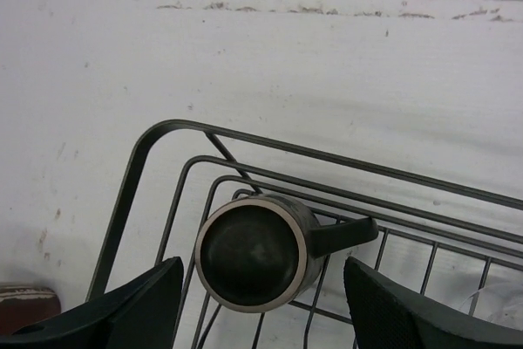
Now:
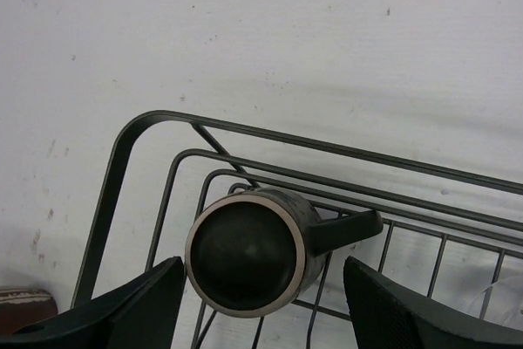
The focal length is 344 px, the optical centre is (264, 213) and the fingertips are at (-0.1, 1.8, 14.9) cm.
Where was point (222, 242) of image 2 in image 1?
[230, 243]
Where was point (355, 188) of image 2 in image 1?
[353, 196]
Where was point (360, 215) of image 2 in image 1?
[357, 221]
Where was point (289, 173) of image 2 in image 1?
[292, 180]
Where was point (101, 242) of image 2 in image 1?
[115, 244]
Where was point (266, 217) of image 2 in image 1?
[271, 220]
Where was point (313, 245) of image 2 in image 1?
[313, 248]
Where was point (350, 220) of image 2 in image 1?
[348, 226]
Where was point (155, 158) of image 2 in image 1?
[165, 163]
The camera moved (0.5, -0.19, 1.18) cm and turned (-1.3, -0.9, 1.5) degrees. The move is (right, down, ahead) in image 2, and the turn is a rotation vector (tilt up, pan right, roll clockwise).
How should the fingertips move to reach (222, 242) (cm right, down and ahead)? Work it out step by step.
In image 1: (230, 243)
Lens distortion: small
With the camera's turn undone = (230, 243) rotated by (1.3, 0.9, -1.5) degrees = (236, 236)
Disparity in x = 236 - 222 = 14 px
Pixels from centre = 236 - 264 = -28 px
Depth = (focal length · move right - pixels from centre · move ahead) / disparity = (344 · 0.5 - (-28) · 1.18) / 14 = (172 - (-33.04)) / 14 = 205.04 / 14 = 14.6 cm
Right of the camera = (x - centre x) · depth / focal length = (222 - 264) · 14.6 / 344 = -1.8 cm
Down from the camera = (y - centre y) · depth / focal length = (242 - 213) · 14.6 / 344 = 1.2 cm
From the fingertips = (right, down, depth) - fingertips = (-1.8, 1.2, 14.6) - (-0.1, 1.8, 14.9) = (-1.7, -0.6, -0.3) cm
Is that point where the fingertips would close? yes
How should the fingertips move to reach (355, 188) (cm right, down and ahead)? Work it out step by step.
In image 1: (353, 196)
Lens distortion: small
With the camera's turn undone = (353, 196) rotated by (1.3, 0.9, -1.5) degrees = (358, 186)
Disparity in x = 358 - 355 = 3 px, too small to triangulate
Depth ≈ 21.0 cm
Right of the camera = (x - centre x) · depth / focal length = (355 - 264) · 21.0 / 344 = 5.6 cm
Down from the camera = (y - centre y) · depth / focal length = (188 - 213) · 21.0 / 344 = -1.5 cm
From the fingertips = (right, down, depth) - fingertips = (5.6, -1.5, 21.0) - (-0.1, 1.8, 14.9) = (5.7, -3.3, 6.1) cm
Is that point where the fingertips would close? no
